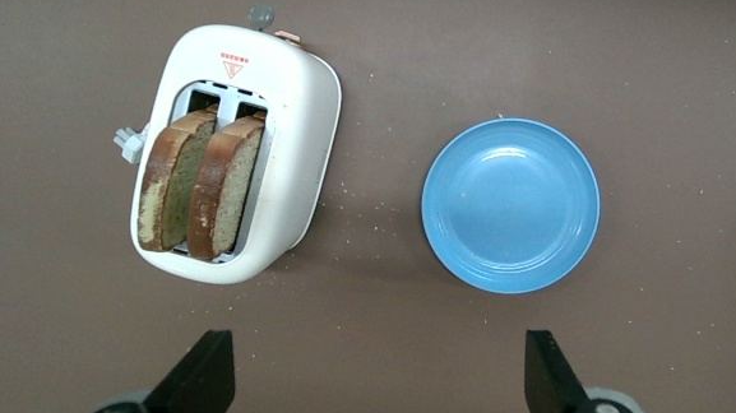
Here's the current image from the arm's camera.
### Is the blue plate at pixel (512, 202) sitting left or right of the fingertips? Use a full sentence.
In the photo, the blue plate at pixel (512, 202) is found to the right of the gripper.

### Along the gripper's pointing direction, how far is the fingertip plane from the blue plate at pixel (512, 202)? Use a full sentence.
The blue plate at pixel (512, 202) lies ahead of the gripper tips, along the gripper axis, by 40.5 cm.

